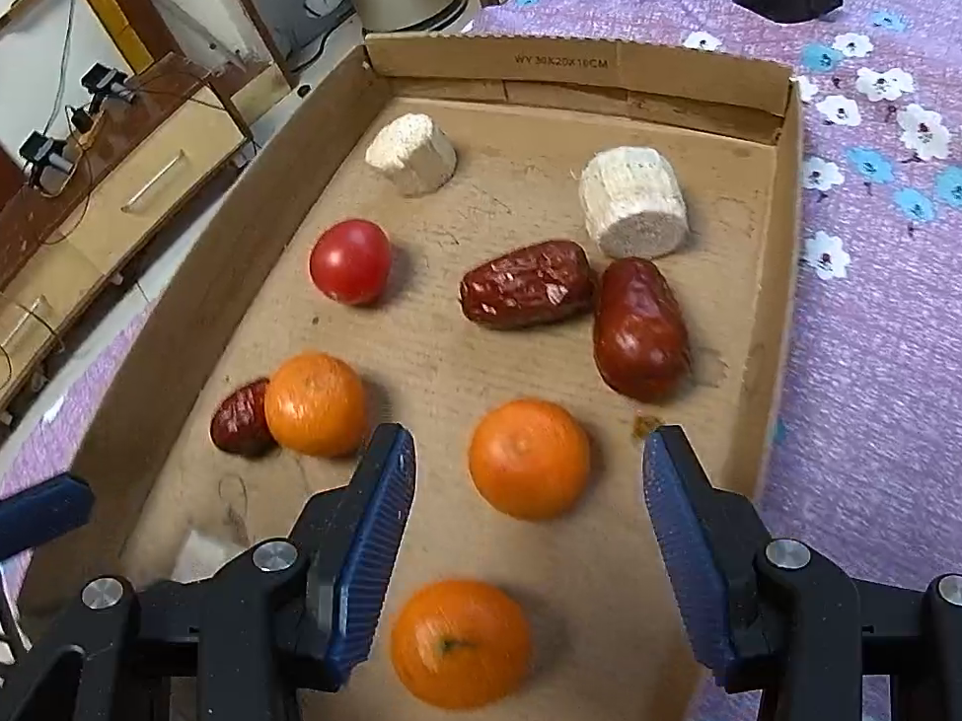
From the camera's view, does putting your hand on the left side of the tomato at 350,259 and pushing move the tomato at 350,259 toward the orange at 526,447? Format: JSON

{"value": "yes"}

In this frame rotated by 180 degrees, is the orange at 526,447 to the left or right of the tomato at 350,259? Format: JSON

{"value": "left"}

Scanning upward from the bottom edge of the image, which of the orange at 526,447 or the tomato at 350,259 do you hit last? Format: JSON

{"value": "the tomato"}

